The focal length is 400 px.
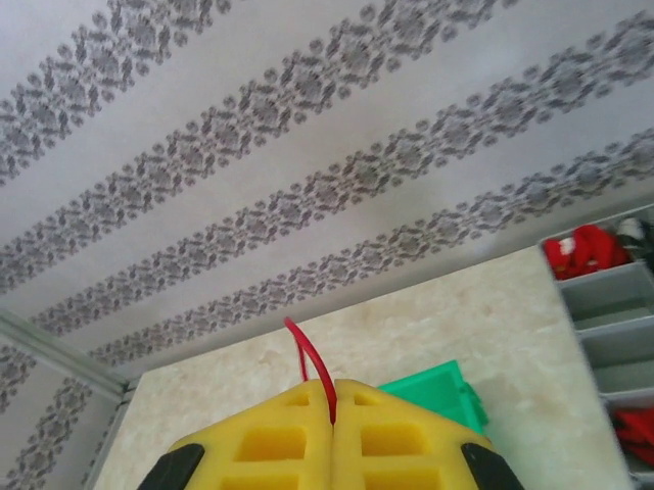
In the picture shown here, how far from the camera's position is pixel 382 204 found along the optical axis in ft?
1.779

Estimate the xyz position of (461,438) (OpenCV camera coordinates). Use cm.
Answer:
(2.2, 3.1, 6.5)

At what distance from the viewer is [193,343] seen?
0.804 metres

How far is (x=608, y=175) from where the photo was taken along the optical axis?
0.485m

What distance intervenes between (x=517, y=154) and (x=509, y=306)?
19.0cm

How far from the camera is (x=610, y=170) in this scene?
1.577 feet

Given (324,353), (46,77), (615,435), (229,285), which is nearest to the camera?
(615,435)

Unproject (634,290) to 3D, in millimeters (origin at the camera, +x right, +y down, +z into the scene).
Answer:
(298, 40, 386)

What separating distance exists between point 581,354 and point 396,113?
305 millimetres

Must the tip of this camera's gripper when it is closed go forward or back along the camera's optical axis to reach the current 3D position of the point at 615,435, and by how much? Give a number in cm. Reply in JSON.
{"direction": "forward", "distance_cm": 22.2}

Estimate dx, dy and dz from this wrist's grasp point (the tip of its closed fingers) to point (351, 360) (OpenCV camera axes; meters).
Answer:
(0.034, 0.129, 0.499)

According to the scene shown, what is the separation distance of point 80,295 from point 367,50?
2.129 feet

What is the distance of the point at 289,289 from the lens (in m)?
0.672

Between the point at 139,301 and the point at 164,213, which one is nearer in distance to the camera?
the point at 164,213

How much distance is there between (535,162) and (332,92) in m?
0.259

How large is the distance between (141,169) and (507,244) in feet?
1.688

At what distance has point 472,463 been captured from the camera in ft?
0.191

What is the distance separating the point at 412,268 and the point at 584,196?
0.246m

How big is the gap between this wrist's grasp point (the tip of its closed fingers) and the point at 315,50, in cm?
40.3

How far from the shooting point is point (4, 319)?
0.766 meters

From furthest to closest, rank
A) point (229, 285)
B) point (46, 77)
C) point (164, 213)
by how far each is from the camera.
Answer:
point (229, 285)
point (164, 213)
point (46, 77)

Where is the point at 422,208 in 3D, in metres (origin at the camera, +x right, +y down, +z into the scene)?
(0.128, -0.055, 0.541)

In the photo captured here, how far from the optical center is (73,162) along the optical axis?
0.530 metres

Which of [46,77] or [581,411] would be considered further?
[46,77]

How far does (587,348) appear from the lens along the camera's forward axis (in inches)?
14.89

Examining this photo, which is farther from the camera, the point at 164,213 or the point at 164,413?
the point at 164,413

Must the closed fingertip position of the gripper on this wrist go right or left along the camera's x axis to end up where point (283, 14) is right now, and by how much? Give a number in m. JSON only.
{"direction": "left", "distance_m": 0.044}
